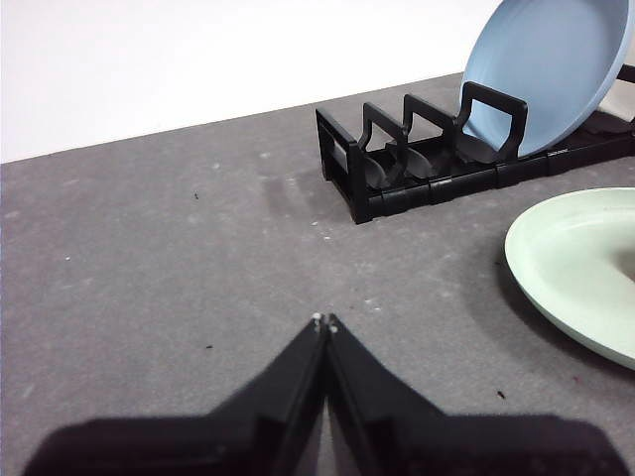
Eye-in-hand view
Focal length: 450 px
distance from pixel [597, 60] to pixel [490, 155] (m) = 0.116
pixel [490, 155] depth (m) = 0.449
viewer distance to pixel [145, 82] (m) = 0.677
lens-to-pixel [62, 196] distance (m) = 0.538
